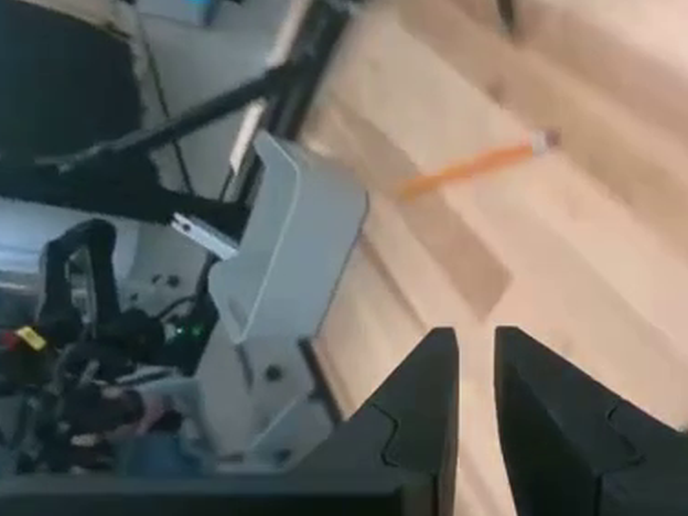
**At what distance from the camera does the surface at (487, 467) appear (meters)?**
About 0.410 meters

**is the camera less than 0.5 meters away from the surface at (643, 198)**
Yes

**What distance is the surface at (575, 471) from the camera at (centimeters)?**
About 6.4 centimeters

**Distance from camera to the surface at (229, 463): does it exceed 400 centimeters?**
No

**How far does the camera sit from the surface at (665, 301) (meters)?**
About 0.313 meters

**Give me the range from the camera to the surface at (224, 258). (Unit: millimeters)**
About 745 millimeters

